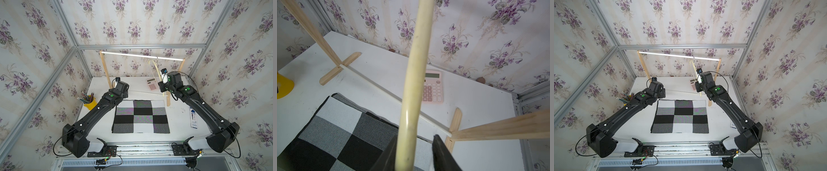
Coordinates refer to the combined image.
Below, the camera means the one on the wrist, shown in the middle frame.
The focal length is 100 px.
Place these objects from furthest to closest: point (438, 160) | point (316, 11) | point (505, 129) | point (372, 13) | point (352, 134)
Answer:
point (316, 11), point (372, 13), point (352, 134), point (505, 129), point (438, 160)

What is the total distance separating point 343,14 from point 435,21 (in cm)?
53.3

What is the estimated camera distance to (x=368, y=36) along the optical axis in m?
0.596

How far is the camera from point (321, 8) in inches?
21.83

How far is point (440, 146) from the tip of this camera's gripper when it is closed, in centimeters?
2.8

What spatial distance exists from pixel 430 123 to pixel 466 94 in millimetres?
231

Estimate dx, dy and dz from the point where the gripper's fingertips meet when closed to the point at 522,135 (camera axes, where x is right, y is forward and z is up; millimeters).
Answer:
(150, 38, -15)

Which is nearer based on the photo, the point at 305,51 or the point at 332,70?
the point at 332,70

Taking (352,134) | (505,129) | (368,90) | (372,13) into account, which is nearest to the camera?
(505,129)

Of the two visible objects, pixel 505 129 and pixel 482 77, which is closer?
pixel 505 129

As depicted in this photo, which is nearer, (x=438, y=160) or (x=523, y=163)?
(x=438, y=160)

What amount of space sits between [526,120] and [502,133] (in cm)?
4.2

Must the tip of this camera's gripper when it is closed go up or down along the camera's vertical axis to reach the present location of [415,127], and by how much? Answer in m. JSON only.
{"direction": "up", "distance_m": 0.025}

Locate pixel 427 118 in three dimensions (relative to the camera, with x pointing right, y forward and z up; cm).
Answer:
(5.7, 39.9, -12.8)

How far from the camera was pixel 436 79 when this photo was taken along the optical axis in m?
0.461

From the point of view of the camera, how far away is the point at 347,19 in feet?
1.837

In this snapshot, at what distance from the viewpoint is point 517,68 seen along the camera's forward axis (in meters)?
0.426

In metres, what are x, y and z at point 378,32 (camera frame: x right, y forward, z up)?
(-0.207, 0.546, 0.282)

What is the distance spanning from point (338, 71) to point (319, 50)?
209 millimetres

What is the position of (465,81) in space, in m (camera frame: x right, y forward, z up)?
(0.270, 0.503, 0.019)

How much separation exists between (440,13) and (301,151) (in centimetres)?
66.8

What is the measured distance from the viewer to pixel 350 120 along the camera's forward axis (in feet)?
1.205

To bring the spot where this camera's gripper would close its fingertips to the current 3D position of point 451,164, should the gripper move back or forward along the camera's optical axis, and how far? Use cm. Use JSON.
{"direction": "back", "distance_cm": 3.4}

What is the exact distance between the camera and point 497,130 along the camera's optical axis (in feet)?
0.563

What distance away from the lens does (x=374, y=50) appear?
0.567 metres

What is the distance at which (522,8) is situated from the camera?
29.1 centimetres

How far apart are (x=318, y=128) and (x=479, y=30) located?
696mm
